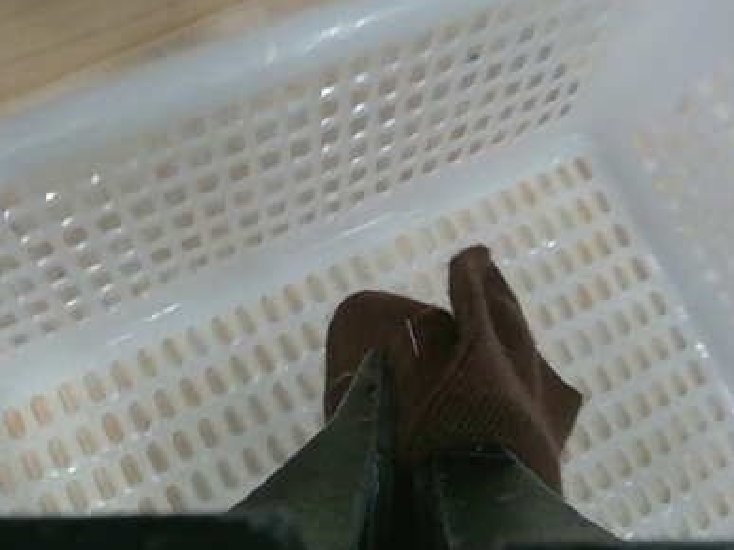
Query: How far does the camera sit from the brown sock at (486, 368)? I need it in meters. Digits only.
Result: 0.116
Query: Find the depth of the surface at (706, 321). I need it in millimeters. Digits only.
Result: 324
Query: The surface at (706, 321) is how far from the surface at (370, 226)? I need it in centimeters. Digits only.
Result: 14.1
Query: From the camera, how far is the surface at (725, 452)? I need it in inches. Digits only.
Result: 12.4
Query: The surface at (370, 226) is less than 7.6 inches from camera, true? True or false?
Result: False
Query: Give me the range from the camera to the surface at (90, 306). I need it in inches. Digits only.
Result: 11.0
